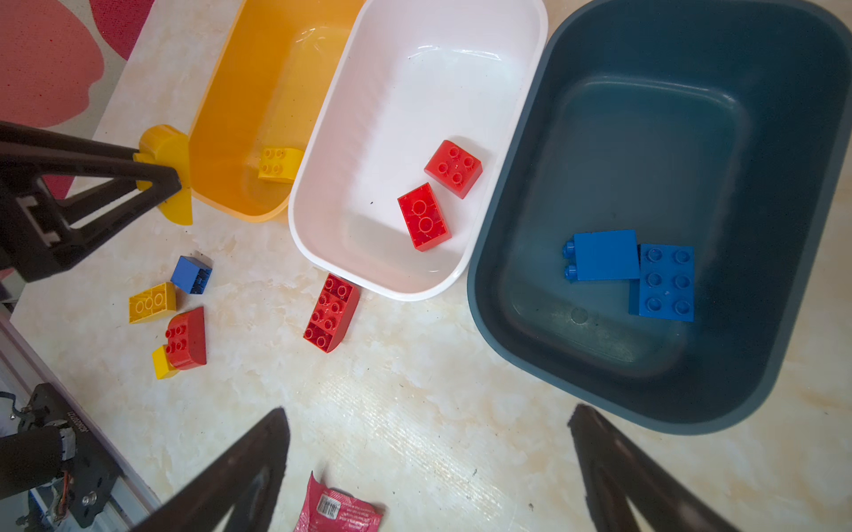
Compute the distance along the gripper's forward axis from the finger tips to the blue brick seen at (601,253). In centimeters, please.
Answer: Roughly 12.2 cm.
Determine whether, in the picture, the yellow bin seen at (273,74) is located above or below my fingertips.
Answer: Above.
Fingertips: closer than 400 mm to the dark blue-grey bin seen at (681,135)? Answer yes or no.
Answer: Yes.
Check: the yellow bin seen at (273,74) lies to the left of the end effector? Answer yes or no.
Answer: Yes.
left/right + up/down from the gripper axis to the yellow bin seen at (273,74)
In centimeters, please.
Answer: Left 18.6 cm, up 10.7 cm.
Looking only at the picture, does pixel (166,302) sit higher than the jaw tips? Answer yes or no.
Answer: Yes.
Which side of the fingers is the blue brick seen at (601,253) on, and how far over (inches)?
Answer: Right 4.8 in.
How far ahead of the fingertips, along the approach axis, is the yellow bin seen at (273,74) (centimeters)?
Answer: Roughly 35.5 cm.
